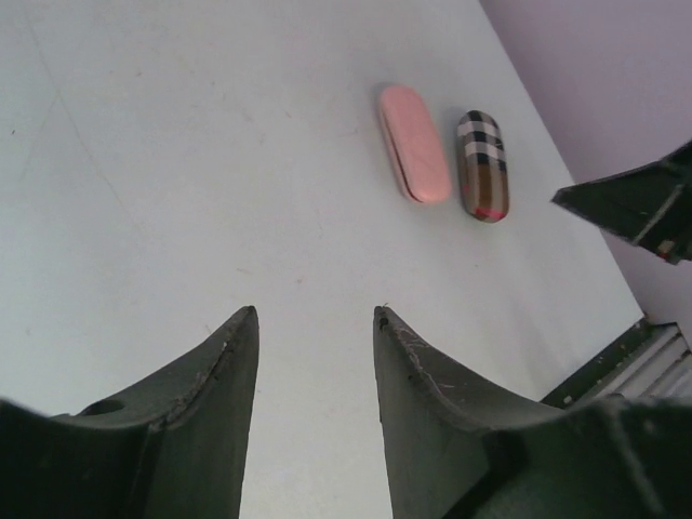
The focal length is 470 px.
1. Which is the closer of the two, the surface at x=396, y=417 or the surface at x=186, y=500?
The surface at x=186, y=500.
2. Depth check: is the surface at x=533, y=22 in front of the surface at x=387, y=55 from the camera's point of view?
No.
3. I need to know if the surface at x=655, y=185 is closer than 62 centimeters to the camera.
Yes.
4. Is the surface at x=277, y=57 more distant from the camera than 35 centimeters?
Yes.
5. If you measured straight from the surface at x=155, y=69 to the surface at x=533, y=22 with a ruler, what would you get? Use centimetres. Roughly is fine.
63 centimeters.
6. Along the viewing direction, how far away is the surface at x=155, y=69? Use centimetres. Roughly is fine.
47 centimeters.
